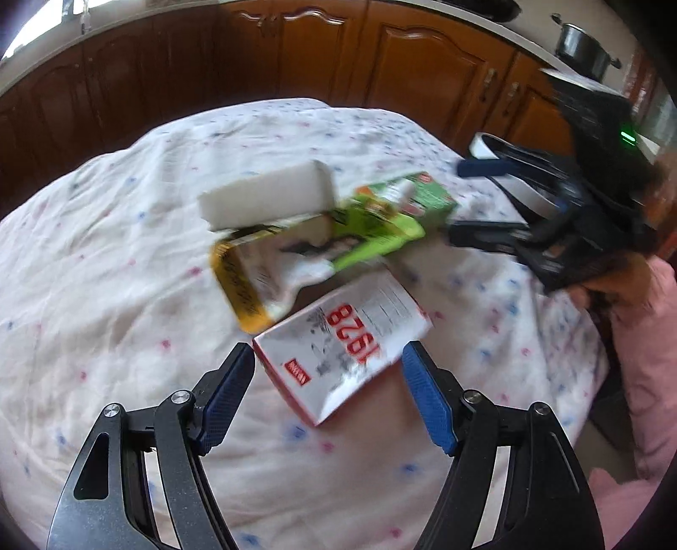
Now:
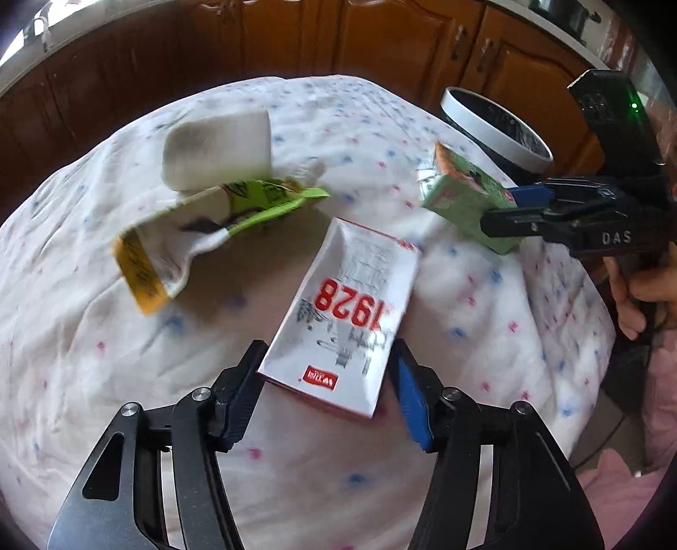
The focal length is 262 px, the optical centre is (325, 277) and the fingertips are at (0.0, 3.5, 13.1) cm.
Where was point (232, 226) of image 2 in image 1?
[334, 255]
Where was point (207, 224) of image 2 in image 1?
[306, 246]
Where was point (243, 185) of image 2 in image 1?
[344, 212]
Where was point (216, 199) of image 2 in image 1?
[317, 224]
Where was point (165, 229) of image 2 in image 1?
[266, 250]
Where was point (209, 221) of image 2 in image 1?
[308, 244]
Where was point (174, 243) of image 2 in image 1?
[274, 264]
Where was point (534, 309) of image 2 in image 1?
[542, 337]
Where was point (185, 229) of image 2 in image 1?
[285, 250]
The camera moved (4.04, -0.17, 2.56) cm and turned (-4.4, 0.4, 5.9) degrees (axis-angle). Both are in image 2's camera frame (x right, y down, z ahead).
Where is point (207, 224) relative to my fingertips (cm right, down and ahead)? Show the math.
Same point in image 1: (306, 246)
Lens distortion: too large to triangulate
Depth by eye ≈ 12.2 cm
Right of the camera ≈ -6.0 cm
Down from the camera ≈ -2.7 cm
Offset = (right, down, depth) - fingertips = (-6.0, -2.7, 12.2) - (0.0, 3.5, 13.1) = (-6.0, -6.2, -0.9) cm
If I closed now, would that point be between the fingertips? no
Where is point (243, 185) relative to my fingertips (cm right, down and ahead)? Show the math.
Same point in image 1: (344, 212)
Lens distortion: too large to triangulate
Depth by eye ≈ 12.9 cm
Right of the camera ≈ -4.4 cm
Down from the camera ≈ -5.0 cm
Offset = (right, down, depth) - fingertips = (-4.4, -5.0, 12.9) - (0.0, 3.5, 13.1) = (-4.4, -8.5, -0.2) cm
If I closed now, would that point be between the fingertips? no
